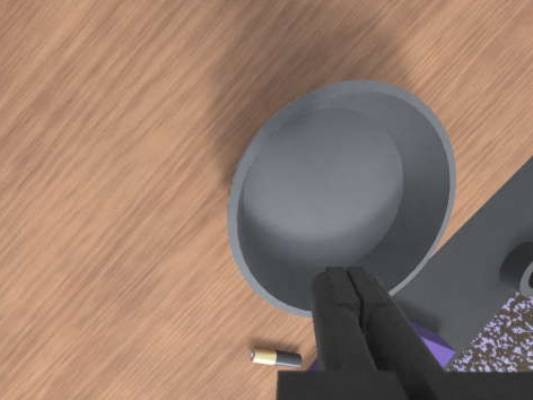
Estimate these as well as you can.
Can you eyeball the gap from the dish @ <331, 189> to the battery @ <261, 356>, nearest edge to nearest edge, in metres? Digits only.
0.069
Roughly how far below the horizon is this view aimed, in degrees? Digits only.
70
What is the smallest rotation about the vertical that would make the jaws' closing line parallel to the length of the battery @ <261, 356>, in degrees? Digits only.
27
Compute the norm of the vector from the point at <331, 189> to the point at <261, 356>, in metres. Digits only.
0.143
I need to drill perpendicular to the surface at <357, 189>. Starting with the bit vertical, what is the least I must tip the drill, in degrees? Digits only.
0
